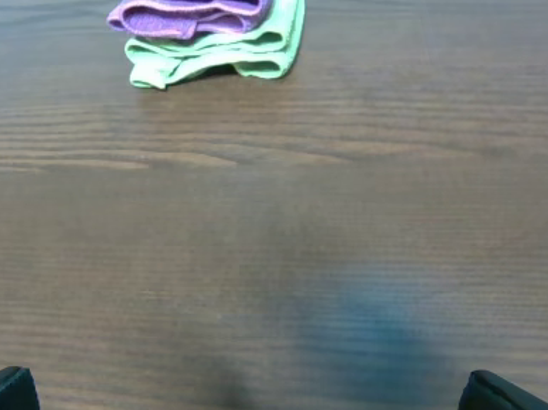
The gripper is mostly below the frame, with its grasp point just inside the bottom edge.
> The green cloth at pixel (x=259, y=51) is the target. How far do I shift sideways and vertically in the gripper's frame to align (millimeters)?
14 millimeters right and 39 millimeters up
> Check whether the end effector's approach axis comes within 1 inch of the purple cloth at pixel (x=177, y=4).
no
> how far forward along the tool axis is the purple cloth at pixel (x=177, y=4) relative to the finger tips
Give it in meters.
0.315 meters
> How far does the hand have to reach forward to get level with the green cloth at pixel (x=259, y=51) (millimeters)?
315 millimeters
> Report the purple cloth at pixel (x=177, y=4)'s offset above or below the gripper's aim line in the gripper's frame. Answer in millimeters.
73 millimeters up
